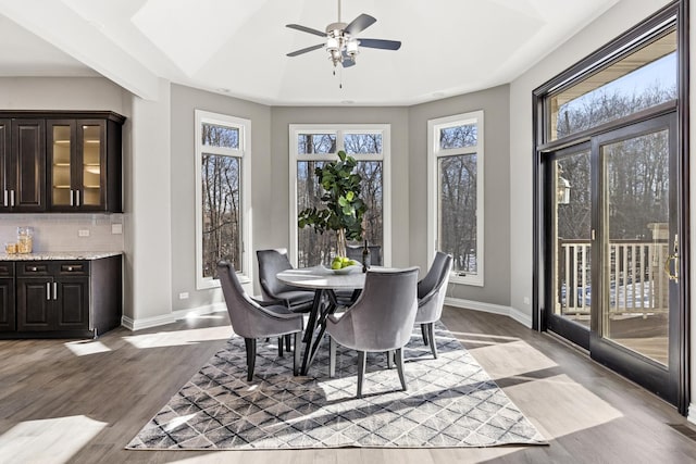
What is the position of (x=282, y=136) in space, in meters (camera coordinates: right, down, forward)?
(-1.01, -1.47, 6.43)

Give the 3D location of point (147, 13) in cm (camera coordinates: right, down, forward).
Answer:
(-181, -197, 378)

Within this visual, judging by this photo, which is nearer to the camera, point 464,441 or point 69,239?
point 464,441

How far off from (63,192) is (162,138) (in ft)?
4.16

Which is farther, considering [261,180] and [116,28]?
[261,180]

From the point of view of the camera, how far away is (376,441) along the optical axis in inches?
96.0

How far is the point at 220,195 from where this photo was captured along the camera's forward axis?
19.7ft

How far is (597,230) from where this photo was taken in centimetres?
379

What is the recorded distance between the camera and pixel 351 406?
2873mm

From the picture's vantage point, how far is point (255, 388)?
3.19 m

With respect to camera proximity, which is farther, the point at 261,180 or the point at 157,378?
the point at 261,180

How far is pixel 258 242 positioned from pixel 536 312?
12.7 feet

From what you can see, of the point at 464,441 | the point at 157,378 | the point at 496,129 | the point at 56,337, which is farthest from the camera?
the point at 496,129

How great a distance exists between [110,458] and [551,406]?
2770 mm

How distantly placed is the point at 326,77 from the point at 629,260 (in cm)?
417

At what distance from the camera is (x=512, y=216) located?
17.9 feet

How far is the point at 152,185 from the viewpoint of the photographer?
16.8ft

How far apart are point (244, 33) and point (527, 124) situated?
11.5ft

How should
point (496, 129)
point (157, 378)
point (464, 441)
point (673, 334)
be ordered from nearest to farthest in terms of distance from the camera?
point (464, 441), point (673, 334), point (157, 378), point (496, 129)

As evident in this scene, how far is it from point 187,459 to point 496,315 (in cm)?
430

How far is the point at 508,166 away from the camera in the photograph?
5.52 metres

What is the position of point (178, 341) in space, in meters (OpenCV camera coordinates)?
(-1.80, 1.17, 4.46)

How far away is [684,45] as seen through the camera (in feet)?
8.98
